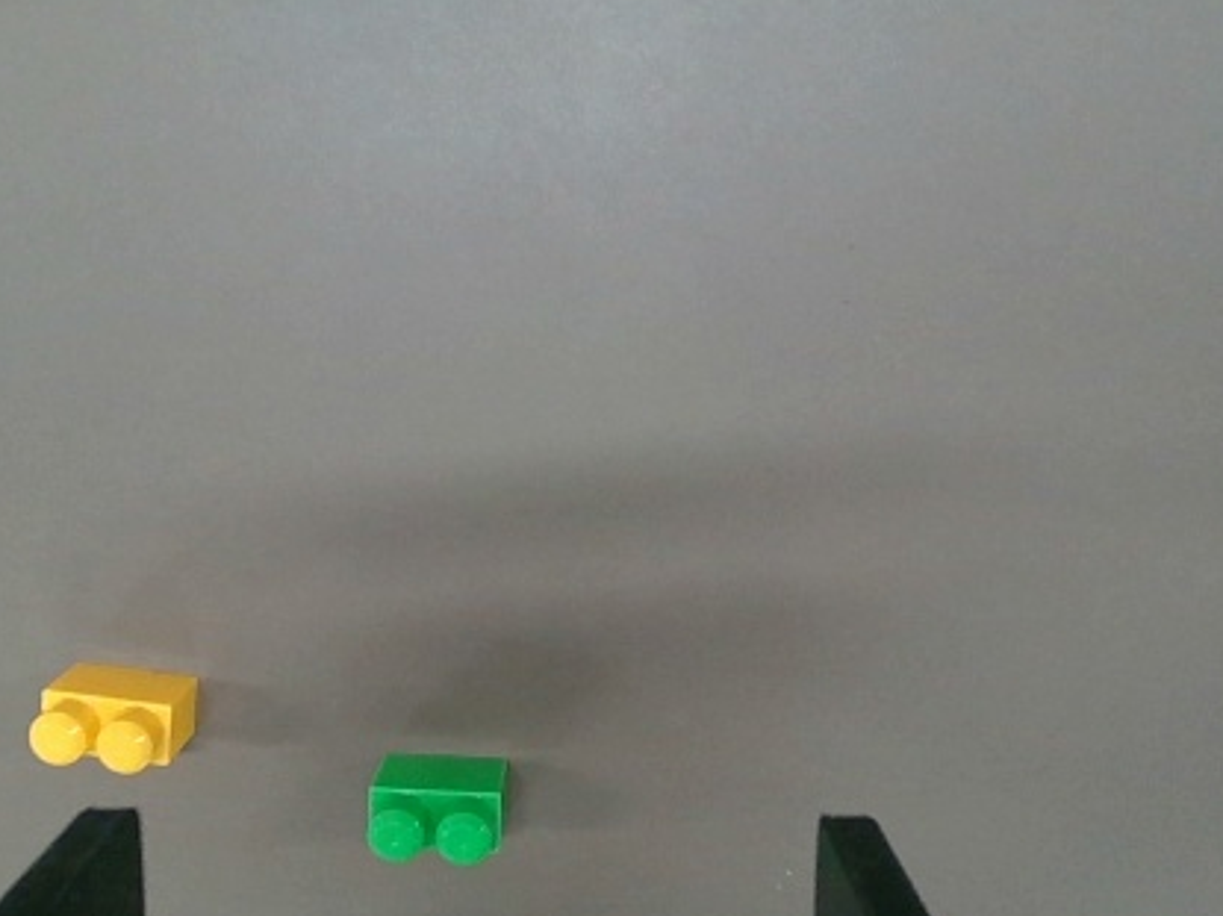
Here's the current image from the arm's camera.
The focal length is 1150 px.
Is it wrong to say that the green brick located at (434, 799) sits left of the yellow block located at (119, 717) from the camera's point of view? Yes
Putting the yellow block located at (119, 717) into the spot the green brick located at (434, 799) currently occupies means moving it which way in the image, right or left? Right
